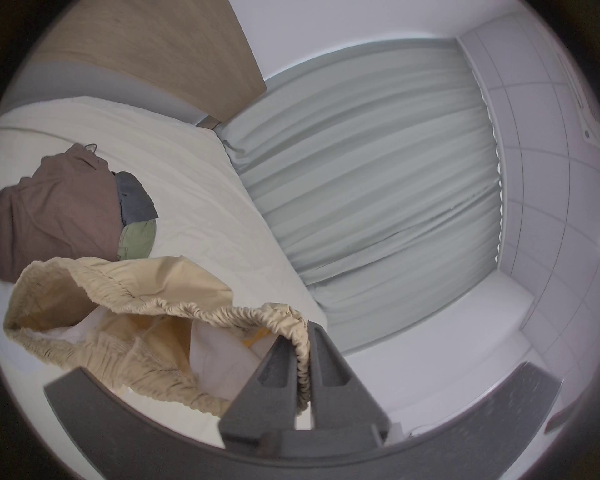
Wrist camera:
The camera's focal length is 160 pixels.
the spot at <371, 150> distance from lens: 101 centimetres
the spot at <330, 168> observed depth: 108 centimetres
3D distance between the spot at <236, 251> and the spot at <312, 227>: 72 centimetres
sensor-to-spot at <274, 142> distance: 103 centimetres
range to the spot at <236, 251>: 69 centimetres
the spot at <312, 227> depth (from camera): 128 centimetres
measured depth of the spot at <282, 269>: 112 centimetres
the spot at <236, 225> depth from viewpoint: 78 centimetres
